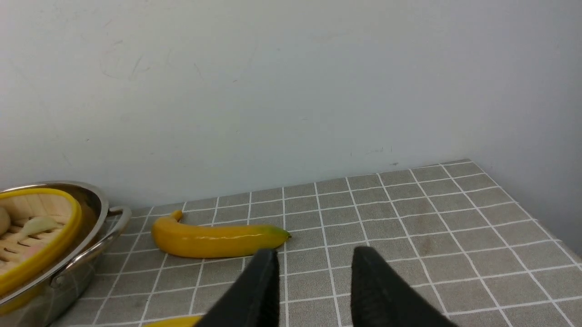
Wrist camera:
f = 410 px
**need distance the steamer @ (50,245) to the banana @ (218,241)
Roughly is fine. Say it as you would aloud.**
Seven inches

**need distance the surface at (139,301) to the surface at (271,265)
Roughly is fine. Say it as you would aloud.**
Sixteen inches

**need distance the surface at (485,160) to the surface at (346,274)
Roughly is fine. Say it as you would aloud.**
Fourteen inches

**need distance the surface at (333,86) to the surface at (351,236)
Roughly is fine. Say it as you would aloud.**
Eight inches

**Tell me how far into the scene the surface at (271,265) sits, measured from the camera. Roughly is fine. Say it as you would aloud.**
Four inches

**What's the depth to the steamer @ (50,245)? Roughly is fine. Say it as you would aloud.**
Sixteen inches

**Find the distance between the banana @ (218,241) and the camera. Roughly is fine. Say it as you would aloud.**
Nineteen inches

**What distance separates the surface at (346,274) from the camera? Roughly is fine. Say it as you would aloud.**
Seventeen inches

